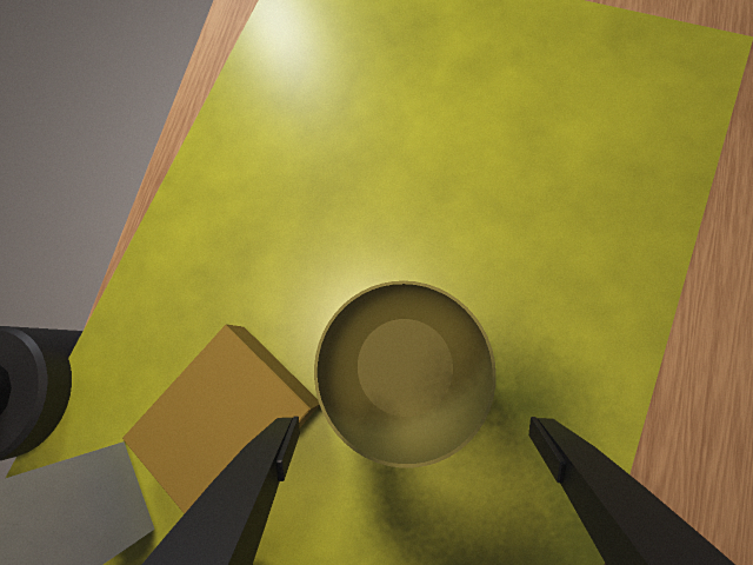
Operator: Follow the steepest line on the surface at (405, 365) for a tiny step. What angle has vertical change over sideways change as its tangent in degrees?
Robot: 0
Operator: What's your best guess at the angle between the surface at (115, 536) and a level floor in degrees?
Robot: 90
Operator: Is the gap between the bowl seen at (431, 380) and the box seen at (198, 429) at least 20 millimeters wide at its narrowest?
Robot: no
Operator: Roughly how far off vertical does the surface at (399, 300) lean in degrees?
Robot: 30
